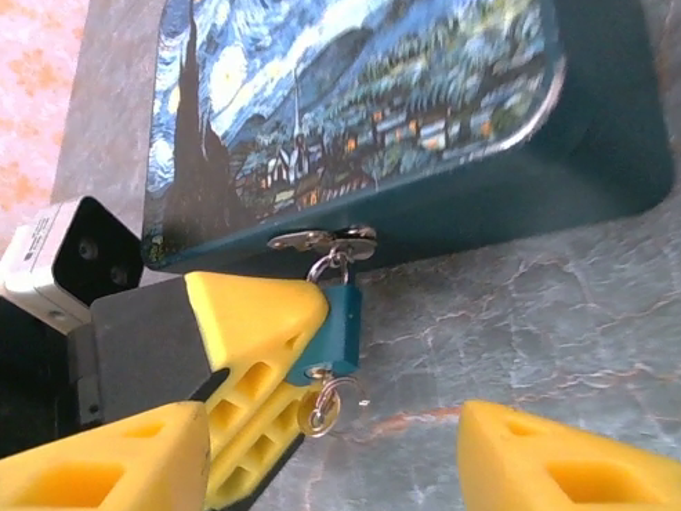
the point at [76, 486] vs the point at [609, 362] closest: the point at [76, 486]
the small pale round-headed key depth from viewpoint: 6.6 in
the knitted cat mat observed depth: not visible
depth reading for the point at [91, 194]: 19.7 in
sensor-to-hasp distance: 6.0 in
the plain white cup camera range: no plain white cup in this image
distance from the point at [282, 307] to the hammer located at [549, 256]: not visible
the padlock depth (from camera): 6.2 in
